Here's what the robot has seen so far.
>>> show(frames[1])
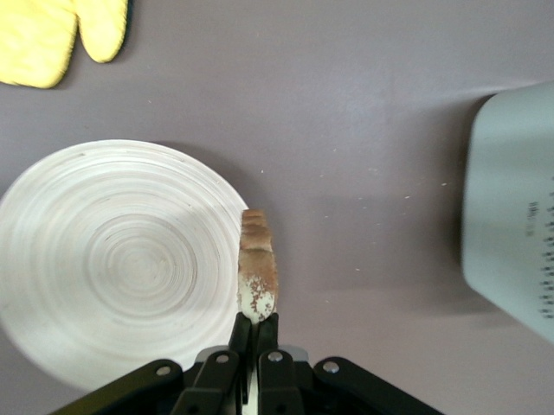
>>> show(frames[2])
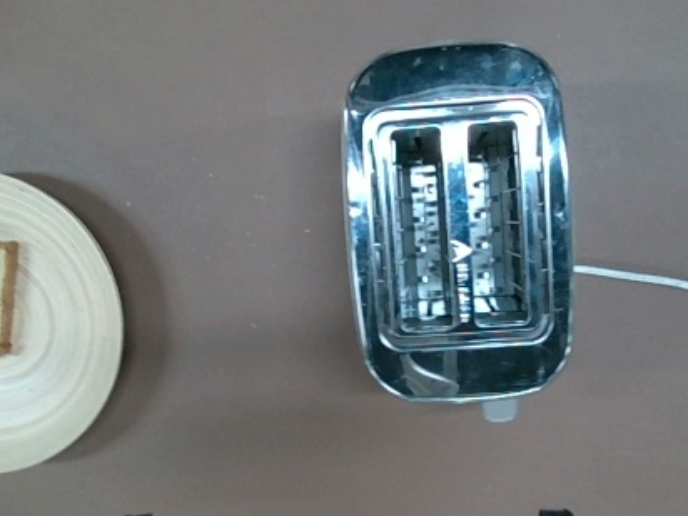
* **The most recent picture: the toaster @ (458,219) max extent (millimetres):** 244
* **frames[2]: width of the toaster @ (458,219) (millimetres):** 154
